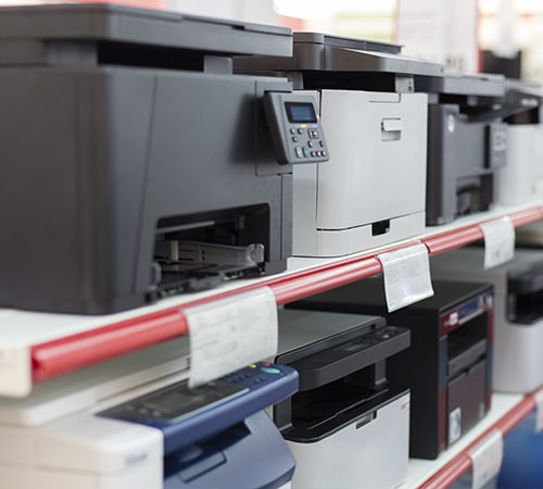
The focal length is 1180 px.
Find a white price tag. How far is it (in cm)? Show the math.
Position in the image: (231, 334)
Opposite edges: (190, 365), (275, 300)
Size in the image = √((275 − 190)² + (365 − 300)²) = 107 px
Real size ≈ 16.5 cm
Distance = focal length × real size / size in the image = 1180 × 16.5 / 107 = 182.0 cm
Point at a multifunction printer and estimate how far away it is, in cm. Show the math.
Position in the image: (358, 141)
Opposite edges: (348, 39), (367, 248)
Size in the image = √((367 − 348)² + (248 − 39)²) = 210 px
Real size ≈ 40.3 cm
Distance = focal length × real size / size in the image = 1180 × 40.3 / 210 = 226.4 cm
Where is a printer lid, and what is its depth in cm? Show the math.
Position in the image: (344, 57)
Opposite edges: (238, 61), (442, 65)
Size in the image = √((442 − 238)² + (65 − 61)²) = 204 px
Real size ≈ 39.0 cm
Distance = focal length × real size / size in the image = 1180 × 39.0 / 204 = 225.6 cm
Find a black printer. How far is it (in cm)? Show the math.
Position in the image: (432, 354)
Opposite edges: (380, 276), (476, 422)
Size in the image = √((476 − 380)² + (422 − 276)²) = 175 px
Real size ≈ 39.8 cm
Distance = focal length × real size / size in the image = 1180 × 39.8 / 175 = 268.4 cm
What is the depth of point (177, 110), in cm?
178.1
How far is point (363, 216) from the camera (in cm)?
227.7
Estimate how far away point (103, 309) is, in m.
1.692
